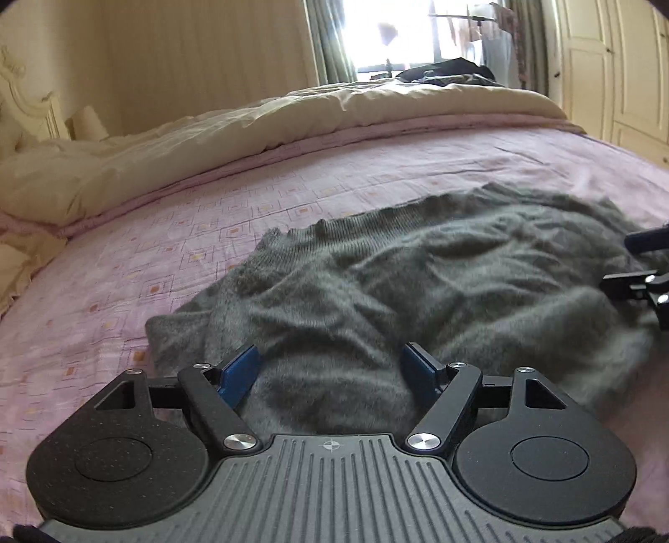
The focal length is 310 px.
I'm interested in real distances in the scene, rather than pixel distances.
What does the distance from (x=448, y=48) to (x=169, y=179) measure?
262.9 centimetres

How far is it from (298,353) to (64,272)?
1.482 feet

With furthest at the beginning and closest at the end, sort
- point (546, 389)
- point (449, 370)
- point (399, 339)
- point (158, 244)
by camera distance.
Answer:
point (158, 244) > point (399, 339) > point (449, 370) > point (546, 389)

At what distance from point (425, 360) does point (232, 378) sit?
0.076 meters

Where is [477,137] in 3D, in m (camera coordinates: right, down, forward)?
(0.307, -0.297, 0.553)

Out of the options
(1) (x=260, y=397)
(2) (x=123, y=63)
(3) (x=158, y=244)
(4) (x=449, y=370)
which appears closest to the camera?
(4) (x=449, y=370)

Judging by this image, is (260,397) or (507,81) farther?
(507,81)

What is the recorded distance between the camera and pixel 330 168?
467 mm

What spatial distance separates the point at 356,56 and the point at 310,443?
9.030ft

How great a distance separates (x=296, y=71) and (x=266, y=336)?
2.045 metres

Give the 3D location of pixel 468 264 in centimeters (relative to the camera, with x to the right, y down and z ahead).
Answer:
(9.4, -1.0, 19.8)

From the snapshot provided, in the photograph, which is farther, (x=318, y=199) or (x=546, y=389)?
(x=318, y=199)

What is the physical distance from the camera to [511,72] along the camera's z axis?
61.76 inches

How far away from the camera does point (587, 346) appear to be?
132 mm

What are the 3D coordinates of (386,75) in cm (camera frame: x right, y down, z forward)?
(39.9, -147.2, 188.0)

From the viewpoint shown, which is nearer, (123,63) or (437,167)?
(437,167)

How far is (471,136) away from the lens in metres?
0.563

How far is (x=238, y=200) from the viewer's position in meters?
0.426

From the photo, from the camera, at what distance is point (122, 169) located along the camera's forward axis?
0.499m

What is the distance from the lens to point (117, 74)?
4.958 feet

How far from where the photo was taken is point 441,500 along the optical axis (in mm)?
43

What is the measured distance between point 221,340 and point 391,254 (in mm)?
125

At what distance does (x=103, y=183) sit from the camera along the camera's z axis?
0.488m
